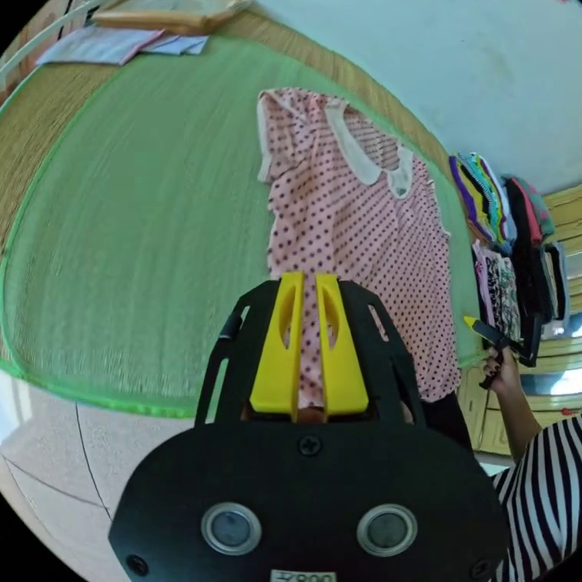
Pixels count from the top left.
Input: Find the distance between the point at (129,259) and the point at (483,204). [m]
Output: My estimate is 1.209m.
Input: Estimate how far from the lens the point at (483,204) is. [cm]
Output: It's 68.1cm away.
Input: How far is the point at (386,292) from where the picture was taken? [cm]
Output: Roughly 39.1cm from the viewpoint.
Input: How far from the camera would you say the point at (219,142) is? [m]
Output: Depth: 0.278m.
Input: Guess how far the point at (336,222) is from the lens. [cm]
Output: It's about 35.4cm away.
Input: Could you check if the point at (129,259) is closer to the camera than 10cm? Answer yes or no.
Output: no
